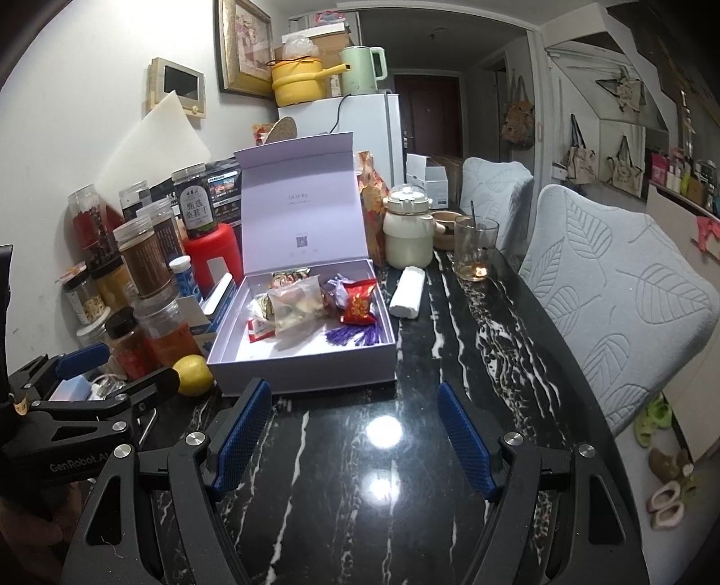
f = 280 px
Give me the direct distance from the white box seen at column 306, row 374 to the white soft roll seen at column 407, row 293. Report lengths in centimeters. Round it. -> The vector from the white box seen at column 306, row 374 to the white soft roll seen at column 407, row 293 has a length of 22 centimeters.
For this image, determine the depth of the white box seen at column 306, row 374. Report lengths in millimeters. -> The white box seen at column 306, row 374 sits 305 millimeters from the camera.
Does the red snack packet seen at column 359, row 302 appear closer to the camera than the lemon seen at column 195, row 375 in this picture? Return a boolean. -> false
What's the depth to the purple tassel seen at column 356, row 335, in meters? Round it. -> The distance from the camera to the purple tassel seen at column 356, row 335 is 0.39 meters.
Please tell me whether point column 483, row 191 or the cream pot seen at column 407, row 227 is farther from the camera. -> Between the cream pot seen at column 407, row 227 and point column 483, row 191, the one that lies farther from the camera is point column 483, row 191.
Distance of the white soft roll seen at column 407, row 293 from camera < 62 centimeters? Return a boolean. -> true
